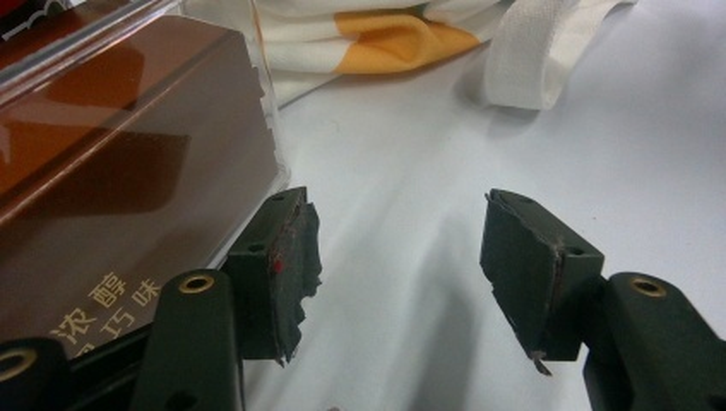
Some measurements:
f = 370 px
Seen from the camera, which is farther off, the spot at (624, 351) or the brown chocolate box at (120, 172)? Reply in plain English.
In terms of distance to the camera, between the spot at (624, 351) and the brown chocolate box at (120, 172) the larger belongs to the brown chocolate box at (120, 172).
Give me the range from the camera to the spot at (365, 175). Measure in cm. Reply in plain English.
In camera coordinates, the spot at (365, 175) has a depth of 14.4 cm.
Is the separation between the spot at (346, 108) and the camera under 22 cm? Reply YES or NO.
YES
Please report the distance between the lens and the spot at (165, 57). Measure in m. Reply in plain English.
Measured from the camera, the spot at (165, 57) is 0.084 m away.
